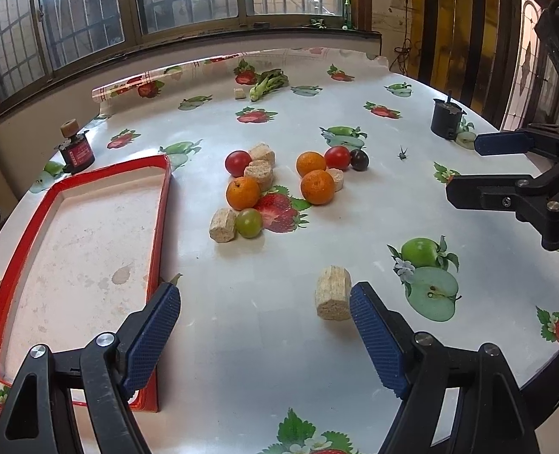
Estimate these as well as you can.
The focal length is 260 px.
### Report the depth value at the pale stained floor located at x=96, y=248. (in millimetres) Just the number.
237

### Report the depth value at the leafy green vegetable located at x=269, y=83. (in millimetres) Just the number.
546

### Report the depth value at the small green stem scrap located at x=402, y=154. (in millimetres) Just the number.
352

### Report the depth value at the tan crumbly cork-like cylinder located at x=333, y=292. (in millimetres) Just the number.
179

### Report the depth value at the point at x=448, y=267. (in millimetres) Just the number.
217

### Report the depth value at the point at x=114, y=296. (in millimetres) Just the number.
200

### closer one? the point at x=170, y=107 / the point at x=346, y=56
point at x=170, y=107

